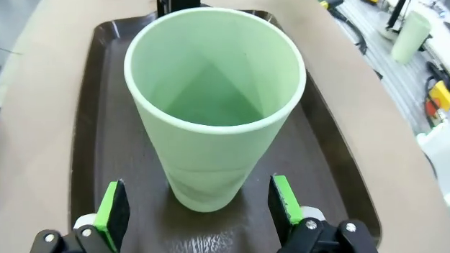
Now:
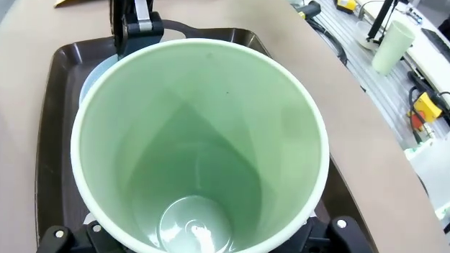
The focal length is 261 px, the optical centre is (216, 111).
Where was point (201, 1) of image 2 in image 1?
out of view
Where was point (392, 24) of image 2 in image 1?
[410, 13]
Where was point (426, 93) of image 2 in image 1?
[442, 81]
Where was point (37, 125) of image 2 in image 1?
[78, 88]
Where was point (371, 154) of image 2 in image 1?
[377, 127]
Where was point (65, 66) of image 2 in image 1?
[104, 41]
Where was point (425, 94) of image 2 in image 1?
[440, 82]
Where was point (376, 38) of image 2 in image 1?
[395, 27]
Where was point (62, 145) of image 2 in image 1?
[100, 103]
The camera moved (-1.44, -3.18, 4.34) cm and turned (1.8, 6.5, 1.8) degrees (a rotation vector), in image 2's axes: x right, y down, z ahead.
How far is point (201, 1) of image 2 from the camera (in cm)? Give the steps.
Match in image 1: out of view, so can't triangulate
Depth by eye ≈ 47.4 cm
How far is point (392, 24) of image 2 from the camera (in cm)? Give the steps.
Match in image 1: (410, 13)
Lens distortion: too large to triangulate
Depth by eye ≈ 57.6 cm
